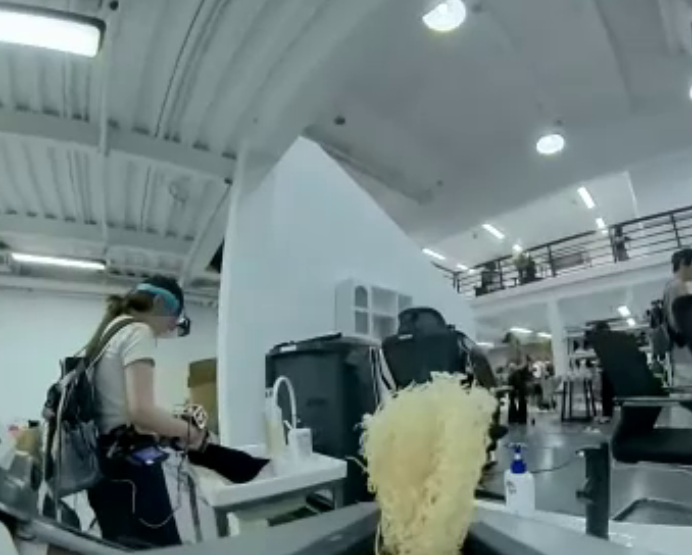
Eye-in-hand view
(1) Give me the difference in range between the spot at 499,319 and the spot at 201,290, the first being farther.
(A) 0.29 m
(B) 1.16 m
(C) 0.58 m
Solution: (B) 1.16 m
(2) i need the depth for the spot at 548,309
(A) 5.08 m
(B) 10.99 m
(C) 2.35 m
(D) 23.77 m
Solution: (A) 5.08 m
(3) Less than 3.2 m between the lens and the spot at 572,472?
(A) No
(B) Yes
Solution: (B) Yes
(4) Which is closer to the camera if you compare the spot at 633,107 and the sponge @ 425,496?
(A) the sponge @ 425,496
(B) the spot at 633,107
Solution: (A) the sponge @ 425,496
(5) Quick check: how far is the sponge @ 425,496 from the spot at 388,360?
(A) 3.53 m
(B) 1.68 m
Solution: (B) 1.68 m
(6) Range to the spot at 388,360?
(A) 2.97 m
(B) 1.68 m
Solution: (B) 1.68 m
(7) From where this photo was taken, how far away is the spot at 229,315?
(A) 1.85 m
(B) 3.64 m
Solution: (A) 1.85 m
